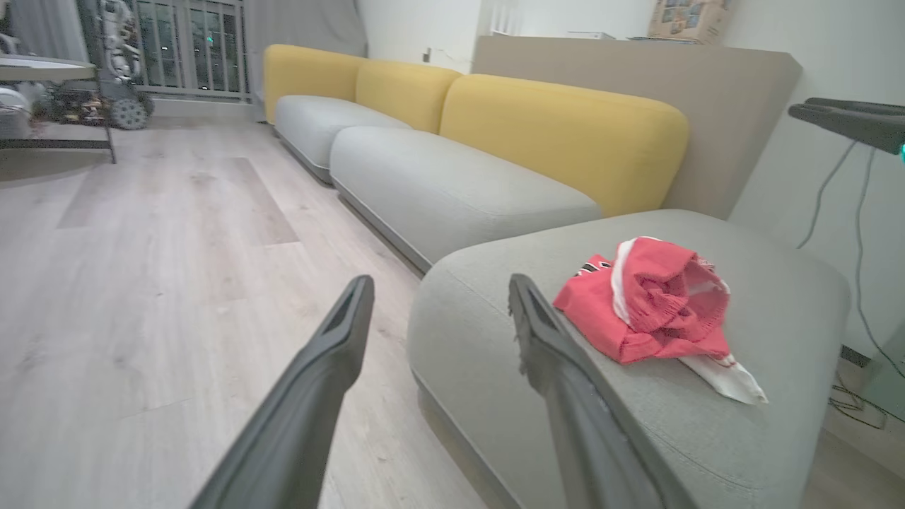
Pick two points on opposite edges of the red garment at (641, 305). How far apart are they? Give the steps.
Actual size ≈ 15.3 cm
Edges: (638, 237), (644, 358)
Size in pixels = √((644 - 638)² + (358 - 237)²) = 121 px
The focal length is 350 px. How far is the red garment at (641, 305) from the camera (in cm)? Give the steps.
Distance from the camera = focal length × actual size / size in pixels = 350 × 15.3 / 121 = 44.3 cm
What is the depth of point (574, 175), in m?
1.257
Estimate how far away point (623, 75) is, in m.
1.344
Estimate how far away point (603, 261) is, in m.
0.495
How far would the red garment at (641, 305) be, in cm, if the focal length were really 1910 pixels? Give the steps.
Distance from the camera = focal length × actual size / size in pixels = 1910 × 15.3 / 121 = 241.5 cm
